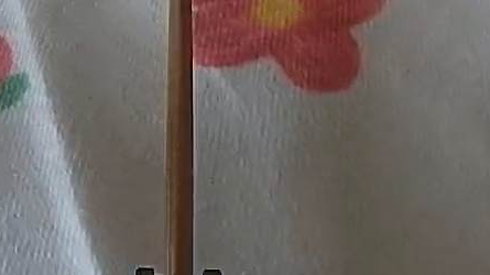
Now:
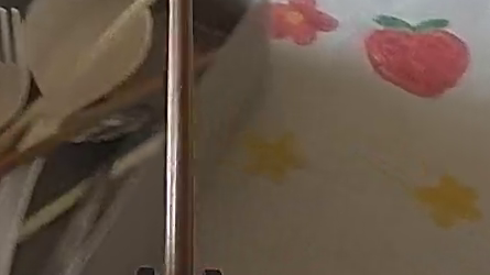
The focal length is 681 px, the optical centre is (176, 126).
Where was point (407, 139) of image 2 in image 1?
out of view
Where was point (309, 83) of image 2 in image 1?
out of view
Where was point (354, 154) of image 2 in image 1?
out of view
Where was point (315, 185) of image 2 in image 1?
out of view
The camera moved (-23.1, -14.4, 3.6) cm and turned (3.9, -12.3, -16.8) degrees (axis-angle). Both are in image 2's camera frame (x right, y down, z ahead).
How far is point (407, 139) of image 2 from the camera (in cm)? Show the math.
Match in image 1: out of view, so can't triangulate
Depth by eye ≈ 26.9 cm
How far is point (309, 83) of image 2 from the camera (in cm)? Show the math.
Match in image 1: out of view, so can't triangulate
Depth by eye ≈ 29.4 cm
